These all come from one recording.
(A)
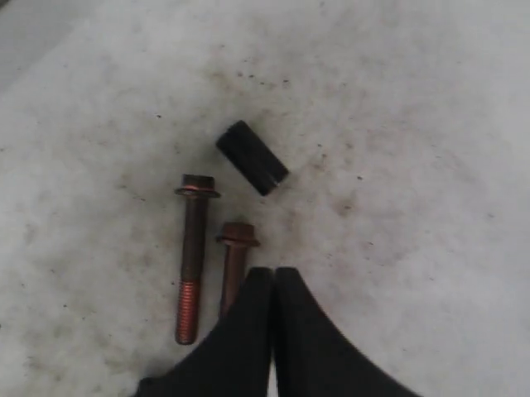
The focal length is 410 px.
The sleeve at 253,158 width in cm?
About 1.7 centimetres

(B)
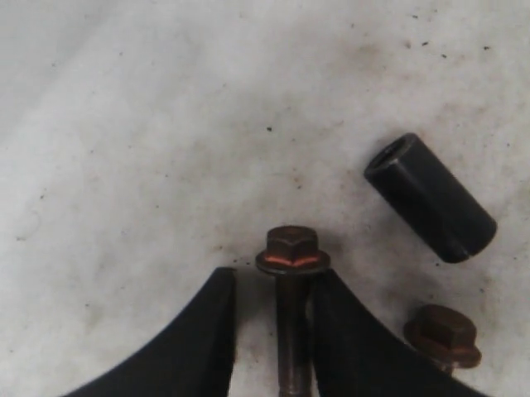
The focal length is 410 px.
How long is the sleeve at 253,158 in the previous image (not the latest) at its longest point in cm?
About 3.5 centimetres

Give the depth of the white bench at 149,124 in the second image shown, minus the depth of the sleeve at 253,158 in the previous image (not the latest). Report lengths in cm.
-6.8 centimetres

